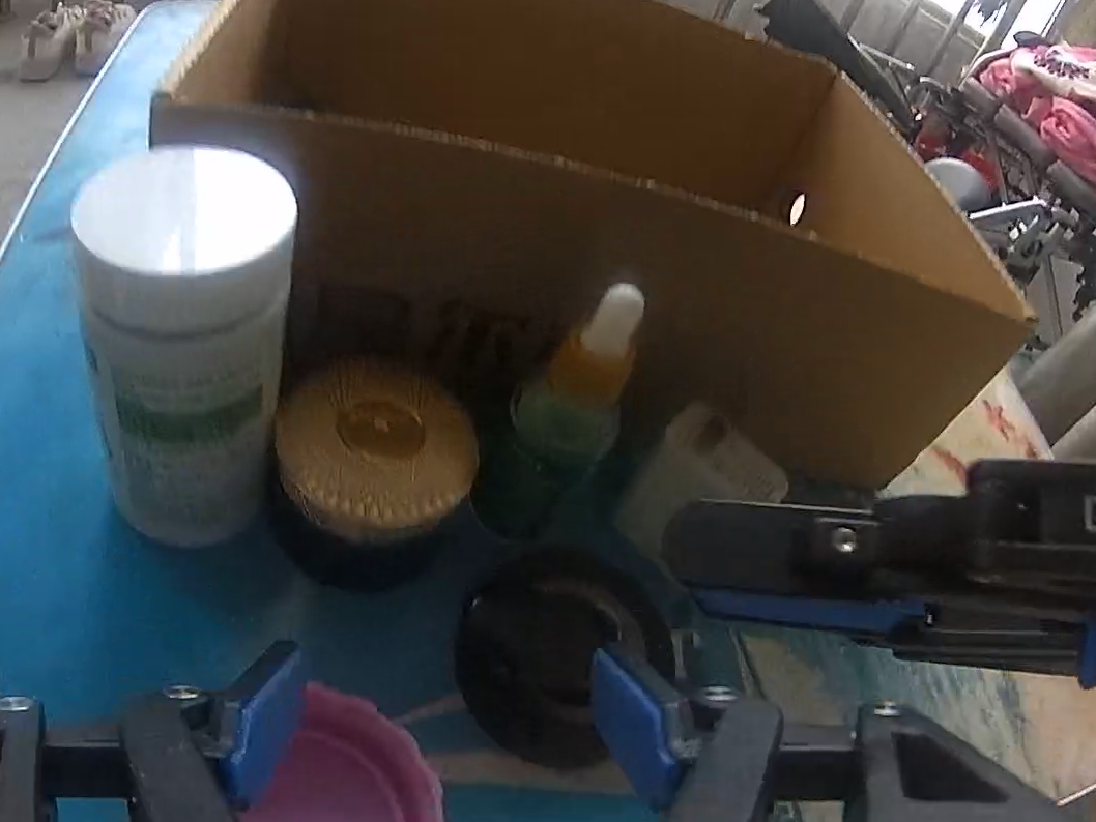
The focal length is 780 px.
If the robot picked up the cardboard box at (837, 328), would it need to carry it left or right to reach the white-lidded jar? left
Taking the white-lidded jar as the reference, is the cardboard box at (837, 328) closer or farther from the camera's point of view? farther
From the viewpoint of the camera, is the small dropper bottle to the right or left of the white-lidded jar? right
With respect to the white-lidded jar, does the small dropper bottle appear down or up in the frame? down
Is the small dropper bottle under 69 millimetres wide? yes
